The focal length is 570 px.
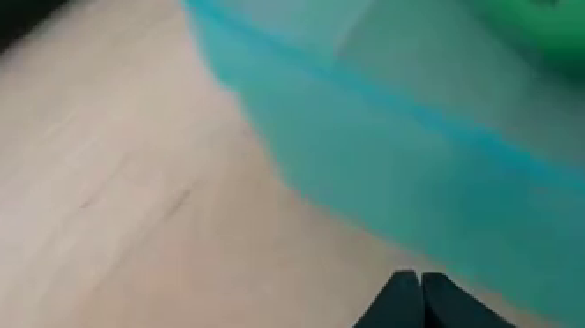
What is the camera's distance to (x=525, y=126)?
0.136 m

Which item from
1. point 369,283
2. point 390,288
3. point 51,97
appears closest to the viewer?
point 390,288

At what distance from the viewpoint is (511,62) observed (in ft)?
0.471

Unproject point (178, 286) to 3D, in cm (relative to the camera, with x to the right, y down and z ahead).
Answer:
(-2.5, 2.7, 13.0)

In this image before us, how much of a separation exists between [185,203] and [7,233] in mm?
40

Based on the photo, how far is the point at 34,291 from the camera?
0.131 metres

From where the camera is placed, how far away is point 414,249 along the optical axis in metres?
0.130

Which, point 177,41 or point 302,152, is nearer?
point 302,152

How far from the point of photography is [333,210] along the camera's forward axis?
0.446ft

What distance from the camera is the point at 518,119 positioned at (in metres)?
0.137

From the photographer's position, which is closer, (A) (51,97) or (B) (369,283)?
(B) (369,283)

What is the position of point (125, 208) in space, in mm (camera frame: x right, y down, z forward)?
(-38, 11, 139)

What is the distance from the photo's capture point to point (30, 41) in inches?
6.37

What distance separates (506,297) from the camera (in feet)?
0.407

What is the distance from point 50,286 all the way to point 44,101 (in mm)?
49

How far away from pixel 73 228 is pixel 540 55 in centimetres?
12.0

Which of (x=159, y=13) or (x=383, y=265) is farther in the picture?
(x=159, y=13)

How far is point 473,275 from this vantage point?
126mm

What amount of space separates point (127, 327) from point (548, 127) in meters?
0.108

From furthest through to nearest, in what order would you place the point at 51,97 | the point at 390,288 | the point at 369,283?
the point at 51,97 → the point at 369,283 → the point at 390,288

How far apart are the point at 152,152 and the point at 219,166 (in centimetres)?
1.7

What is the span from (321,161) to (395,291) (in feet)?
0.151

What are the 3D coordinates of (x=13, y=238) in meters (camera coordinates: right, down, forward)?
(-0.063, 0.017, 0.137)
